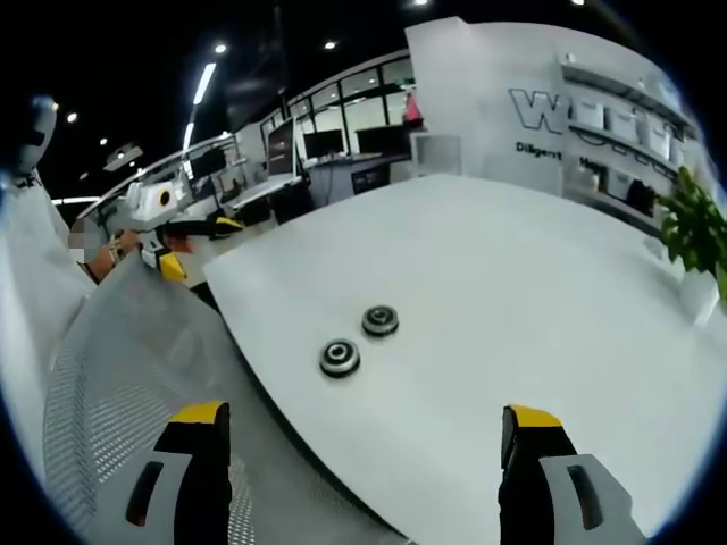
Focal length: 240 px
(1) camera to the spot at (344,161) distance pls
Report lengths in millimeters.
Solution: About 2165 millimeters from the camera.
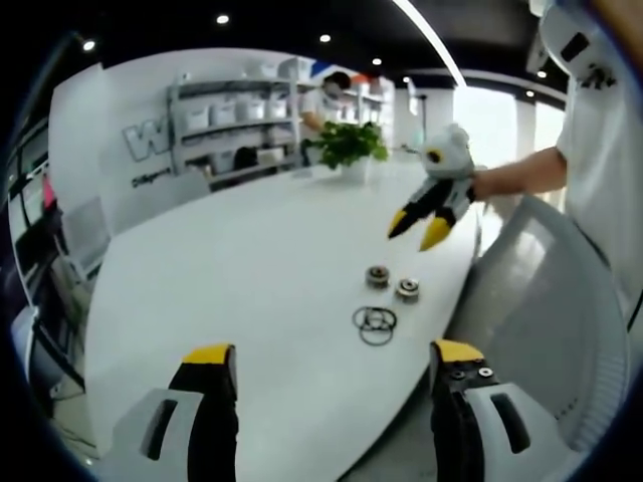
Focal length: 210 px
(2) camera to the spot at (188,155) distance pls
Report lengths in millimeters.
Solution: About 2014 millimeters from the camera.
